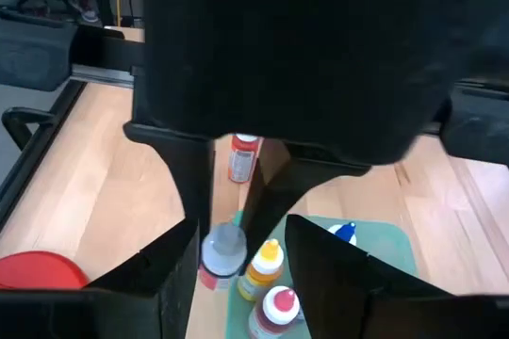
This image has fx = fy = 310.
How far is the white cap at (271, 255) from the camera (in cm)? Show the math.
True span ≈ 2.9 cm
Opposite edges: (257, 270), (280, 247)
Span in the image = √((280 - 257)² + (270 - 247)²) = 33 px
Distance = focal length · true span / span in the image = 310 · 2.9 / 33 = 27.2 cm
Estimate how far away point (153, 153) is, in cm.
46.3
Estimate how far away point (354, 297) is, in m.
0.061
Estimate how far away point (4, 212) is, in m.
0.380
